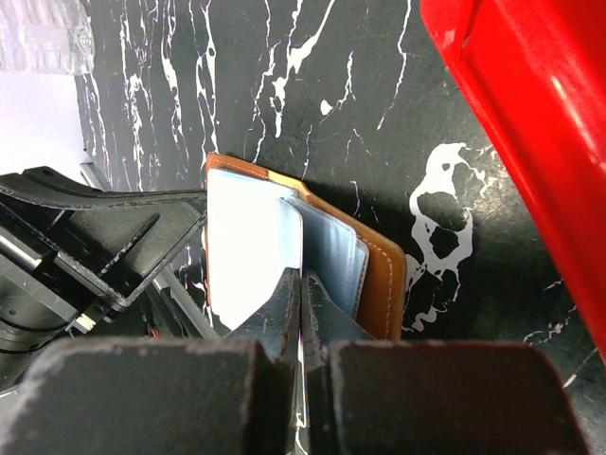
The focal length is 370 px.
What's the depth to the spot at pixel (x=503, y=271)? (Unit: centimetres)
Looks like 10.7 cm.
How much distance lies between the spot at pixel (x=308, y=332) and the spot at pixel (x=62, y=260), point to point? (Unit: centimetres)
About 18.6 cm apart.
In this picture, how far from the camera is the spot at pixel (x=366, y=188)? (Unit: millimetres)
About 139 mm from the camera.
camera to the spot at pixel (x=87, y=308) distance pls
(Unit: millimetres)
Approximately 206 mm.
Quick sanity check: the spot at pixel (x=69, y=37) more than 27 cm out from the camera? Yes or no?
Yes.
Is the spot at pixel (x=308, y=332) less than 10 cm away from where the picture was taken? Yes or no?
Yes.
